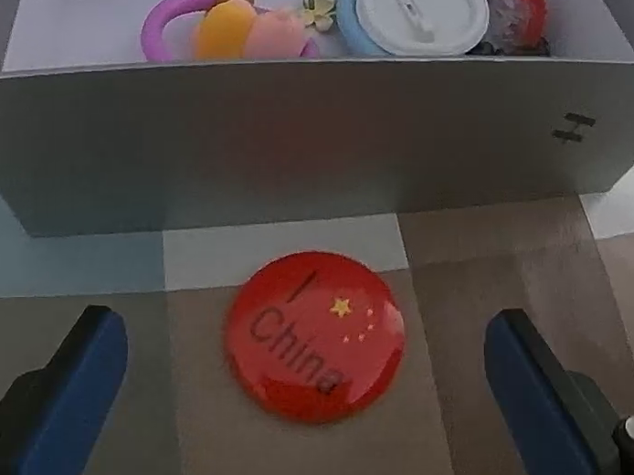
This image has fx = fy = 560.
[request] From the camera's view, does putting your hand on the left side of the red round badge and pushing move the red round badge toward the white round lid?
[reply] yes
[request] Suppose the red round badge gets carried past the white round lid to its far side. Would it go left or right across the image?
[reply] right
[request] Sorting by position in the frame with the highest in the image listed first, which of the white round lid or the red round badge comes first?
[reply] the white round lid
